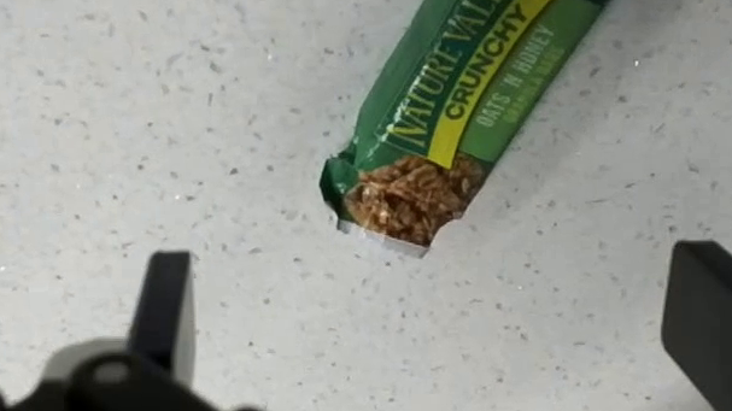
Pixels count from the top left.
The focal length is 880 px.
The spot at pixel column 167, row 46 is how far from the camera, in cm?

25.2 cm.

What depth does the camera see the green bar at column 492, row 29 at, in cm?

23.4 cm.

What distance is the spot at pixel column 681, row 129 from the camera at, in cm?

28.8 cm.

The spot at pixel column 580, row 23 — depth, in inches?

9.3 in.

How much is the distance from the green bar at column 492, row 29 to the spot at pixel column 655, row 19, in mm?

60 mm.

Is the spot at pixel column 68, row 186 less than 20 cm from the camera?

No.

